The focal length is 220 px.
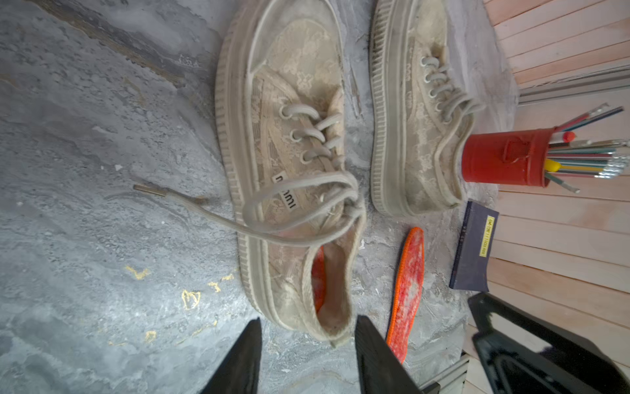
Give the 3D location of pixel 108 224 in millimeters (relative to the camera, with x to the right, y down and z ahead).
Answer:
(-126, 13, 138)

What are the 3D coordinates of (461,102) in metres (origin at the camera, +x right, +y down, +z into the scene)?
(0.154, -0.094, 0.223)

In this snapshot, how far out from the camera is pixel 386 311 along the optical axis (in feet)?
1.116

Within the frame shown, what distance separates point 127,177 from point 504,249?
2.733ft

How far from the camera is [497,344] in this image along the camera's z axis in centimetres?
15.0

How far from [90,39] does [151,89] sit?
3.3 cm

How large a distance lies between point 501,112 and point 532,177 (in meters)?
0.250

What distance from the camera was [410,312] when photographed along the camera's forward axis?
13.98 inches

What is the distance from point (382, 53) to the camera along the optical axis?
0.230m

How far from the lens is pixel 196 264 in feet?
0.563

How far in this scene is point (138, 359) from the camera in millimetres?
157

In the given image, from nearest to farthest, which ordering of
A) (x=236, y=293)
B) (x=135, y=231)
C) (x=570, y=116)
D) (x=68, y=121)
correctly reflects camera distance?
(x=68, y=121)
(x=135, y=231)
(x=236, y=293)
(x=570, y=116)

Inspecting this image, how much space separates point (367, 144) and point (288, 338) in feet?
0.730

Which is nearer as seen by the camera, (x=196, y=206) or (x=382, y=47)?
(x=196, y=206)

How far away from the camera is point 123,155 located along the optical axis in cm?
13.8

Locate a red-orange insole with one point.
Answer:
(319, 273)

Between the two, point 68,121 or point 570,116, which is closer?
point 68,121

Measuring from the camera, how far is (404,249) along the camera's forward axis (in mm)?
331
